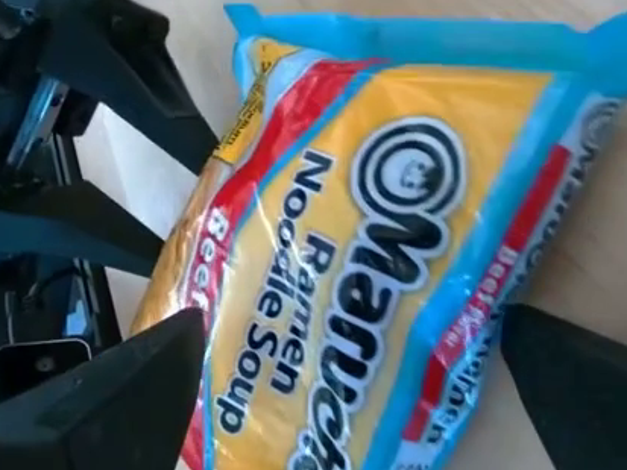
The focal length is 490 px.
distance from camera to the spot at pixel (181, 159) - 17.0 centimetres
the spot at pixel (601, 122) depth from viewpoint - 8.5 centimetres
estimated depth of the spot at pixel (307, 401) - 10.7 centimetres
depth at the spot at pixel (34, 2) - 15.9 centimetres
the spot at pixel (583, 169) depth (from camera) - 8.6 centimetres
camera-to-spot at pixel (523, 385) distance - 9.6 centimetres
